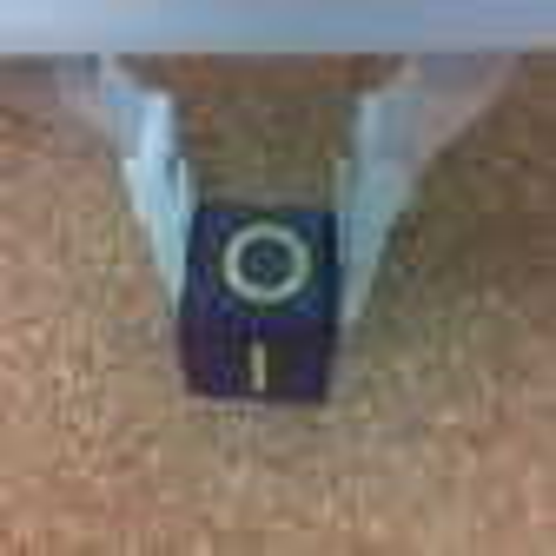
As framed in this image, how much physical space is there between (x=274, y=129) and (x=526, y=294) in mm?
89

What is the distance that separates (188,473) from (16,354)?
0.190ft

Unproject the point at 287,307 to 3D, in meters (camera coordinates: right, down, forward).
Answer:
(0.001, 0.007, 0.161)

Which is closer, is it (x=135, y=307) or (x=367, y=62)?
(x=135, y=307)

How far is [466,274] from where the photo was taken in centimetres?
20.1

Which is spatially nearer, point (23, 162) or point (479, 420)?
point (479, 420)

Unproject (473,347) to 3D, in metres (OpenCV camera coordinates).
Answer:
(0.052, 0.019, 0.194)

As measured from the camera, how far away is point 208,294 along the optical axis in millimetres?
162

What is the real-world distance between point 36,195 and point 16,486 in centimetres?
8.3

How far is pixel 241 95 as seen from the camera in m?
0.22

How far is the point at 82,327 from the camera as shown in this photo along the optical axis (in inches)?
7.67

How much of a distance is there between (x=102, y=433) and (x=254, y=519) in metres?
0.05

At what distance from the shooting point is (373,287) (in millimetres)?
199

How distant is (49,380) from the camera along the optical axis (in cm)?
19.0

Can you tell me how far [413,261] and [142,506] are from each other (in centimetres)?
10.0

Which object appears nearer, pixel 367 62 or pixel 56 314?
pixel 56 314

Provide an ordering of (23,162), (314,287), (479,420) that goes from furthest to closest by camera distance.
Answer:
(23,162), (479,420), (314,287)

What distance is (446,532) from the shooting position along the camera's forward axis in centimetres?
17.9

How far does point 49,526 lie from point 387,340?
100mm

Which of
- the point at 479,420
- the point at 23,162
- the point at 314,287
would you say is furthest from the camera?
the point at 23,162

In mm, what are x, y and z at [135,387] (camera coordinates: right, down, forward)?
(-40, 29, 190)

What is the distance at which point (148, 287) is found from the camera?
19.9cm

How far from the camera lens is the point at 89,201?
207 mm
